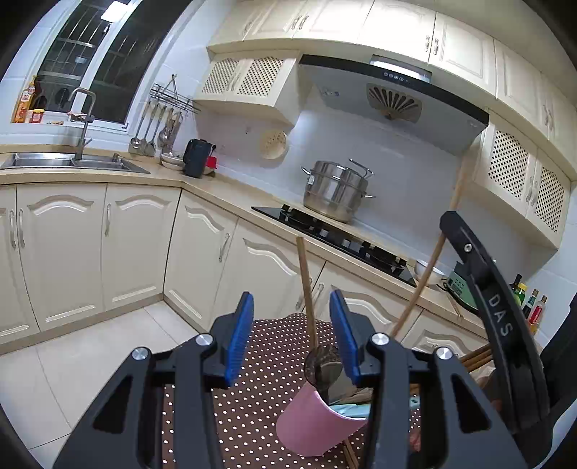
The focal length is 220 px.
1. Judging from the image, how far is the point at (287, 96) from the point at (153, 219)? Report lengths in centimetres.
Around 100.2 centimetres
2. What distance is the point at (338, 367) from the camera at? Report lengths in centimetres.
Around 16.1 centimetres
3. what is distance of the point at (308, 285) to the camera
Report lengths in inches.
Around 6.7 inches
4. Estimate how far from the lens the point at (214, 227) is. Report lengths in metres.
Around 0.954 metres
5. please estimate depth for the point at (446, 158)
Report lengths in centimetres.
Around 99.1 centimetres
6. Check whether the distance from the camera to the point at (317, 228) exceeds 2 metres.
Nope
